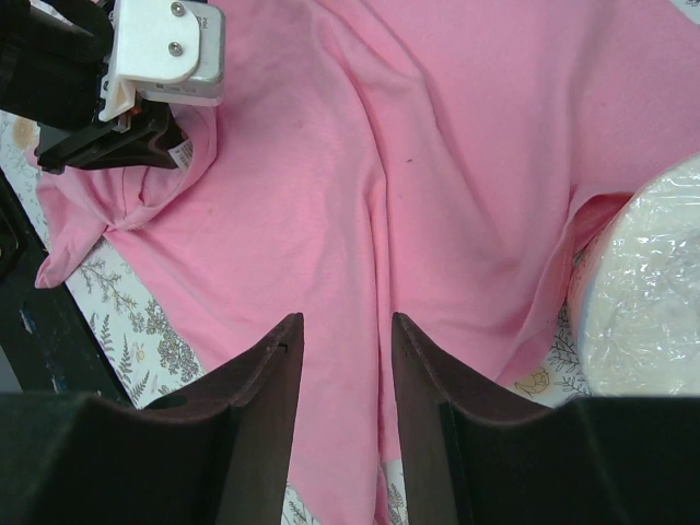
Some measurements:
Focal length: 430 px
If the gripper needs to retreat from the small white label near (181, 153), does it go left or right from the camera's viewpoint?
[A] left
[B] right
B
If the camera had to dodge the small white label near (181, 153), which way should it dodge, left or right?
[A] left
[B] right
B
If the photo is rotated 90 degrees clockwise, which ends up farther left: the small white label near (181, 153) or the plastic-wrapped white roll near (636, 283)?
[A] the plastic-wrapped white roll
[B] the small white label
A
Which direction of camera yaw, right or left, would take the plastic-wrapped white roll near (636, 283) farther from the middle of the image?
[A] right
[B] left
B
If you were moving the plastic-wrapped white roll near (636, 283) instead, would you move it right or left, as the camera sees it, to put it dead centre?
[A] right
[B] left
B
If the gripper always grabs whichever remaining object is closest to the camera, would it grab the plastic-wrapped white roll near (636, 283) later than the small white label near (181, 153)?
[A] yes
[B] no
B
